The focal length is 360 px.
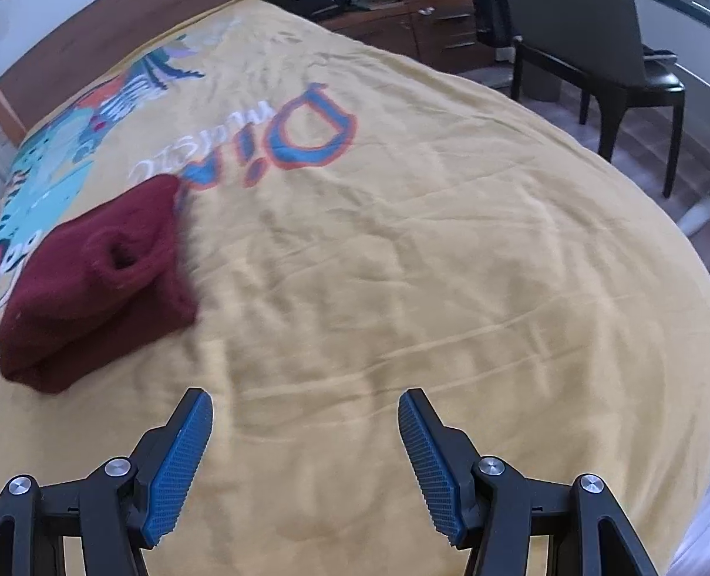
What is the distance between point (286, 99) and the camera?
21.45 inches

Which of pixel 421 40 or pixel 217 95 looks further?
pixel 421 40

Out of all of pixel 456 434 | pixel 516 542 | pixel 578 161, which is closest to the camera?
pixel 516 542

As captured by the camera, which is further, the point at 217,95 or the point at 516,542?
the point at 217,95

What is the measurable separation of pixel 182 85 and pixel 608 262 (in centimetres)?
105.8

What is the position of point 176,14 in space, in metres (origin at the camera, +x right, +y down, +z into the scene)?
(-0.763, -1.278, 1.161)

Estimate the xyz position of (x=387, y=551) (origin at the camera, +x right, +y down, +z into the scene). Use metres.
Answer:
(0.025, 0.156, 0.175)

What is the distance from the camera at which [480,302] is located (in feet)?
0.84

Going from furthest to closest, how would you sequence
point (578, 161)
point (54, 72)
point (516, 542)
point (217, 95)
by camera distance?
1. point (54, 72)
2. point (217, 95)
3. point (578, 161)
4. point (516, 542)

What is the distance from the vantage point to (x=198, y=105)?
65.9 cm

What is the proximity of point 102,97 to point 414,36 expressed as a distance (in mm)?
1379

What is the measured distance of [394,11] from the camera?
1.26 metres

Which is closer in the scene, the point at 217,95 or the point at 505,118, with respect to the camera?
the point at 505,118

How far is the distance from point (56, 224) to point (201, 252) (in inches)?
17.88

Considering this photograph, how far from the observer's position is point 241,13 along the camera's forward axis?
42.92 inches

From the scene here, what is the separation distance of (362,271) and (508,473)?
0.23 m

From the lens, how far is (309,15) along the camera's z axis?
1.22m

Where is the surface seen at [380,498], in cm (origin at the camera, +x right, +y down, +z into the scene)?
(1.9, 12.8, 19.5)

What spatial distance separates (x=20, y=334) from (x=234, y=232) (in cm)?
24.2

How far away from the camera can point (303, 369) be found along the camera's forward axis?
25.5 centimetres

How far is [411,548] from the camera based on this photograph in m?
0.17

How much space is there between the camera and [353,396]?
239 millimetres

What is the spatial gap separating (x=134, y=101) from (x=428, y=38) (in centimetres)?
131.0
